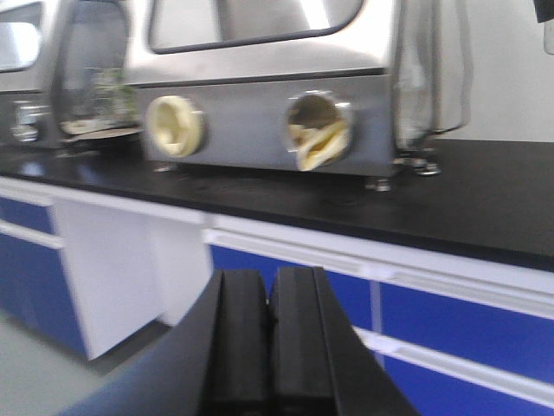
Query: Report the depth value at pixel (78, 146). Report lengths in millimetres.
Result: 1479
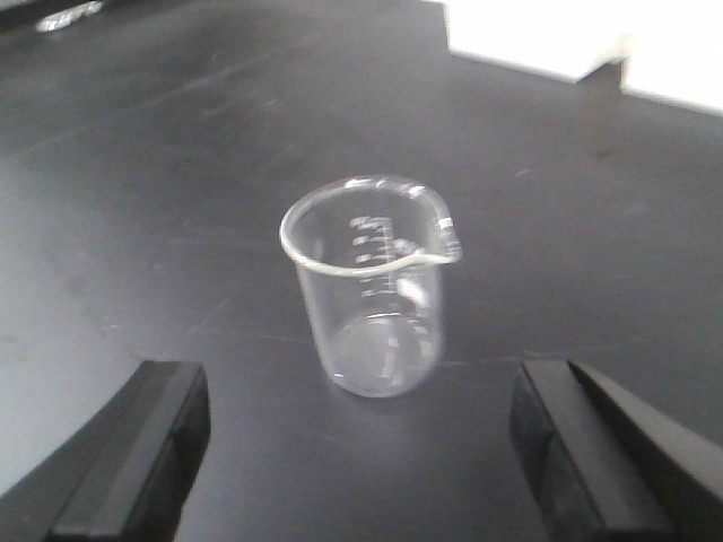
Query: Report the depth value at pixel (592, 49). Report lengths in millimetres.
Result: 411
